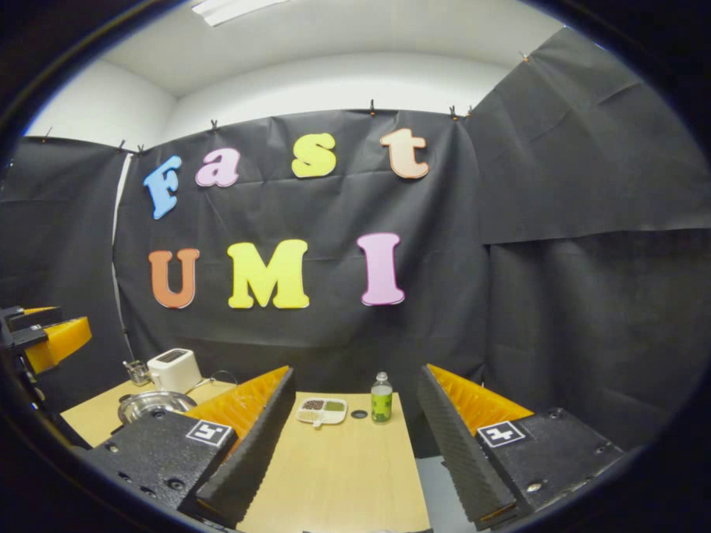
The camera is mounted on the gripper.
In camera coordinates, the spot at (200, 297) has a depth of 988 millimeters.
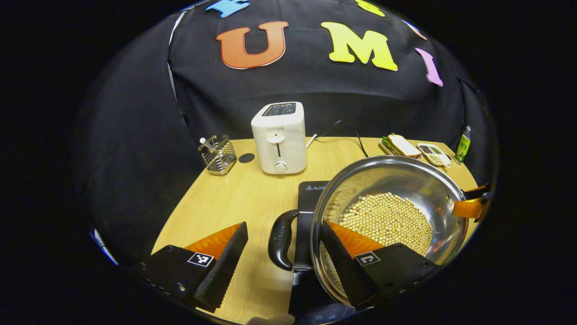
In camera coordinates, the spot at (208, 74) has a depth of 399 millimeters.
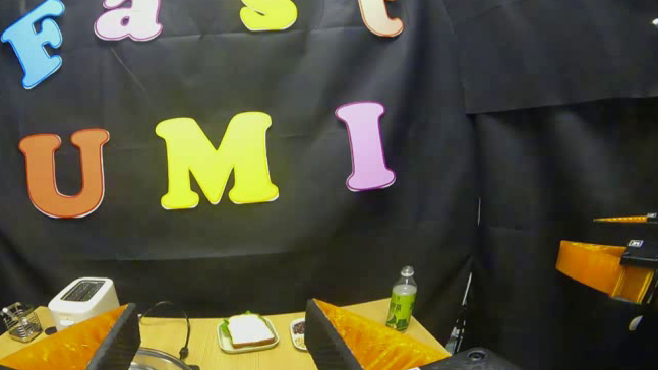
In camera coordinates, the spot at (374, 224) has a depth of 988 millimeters.
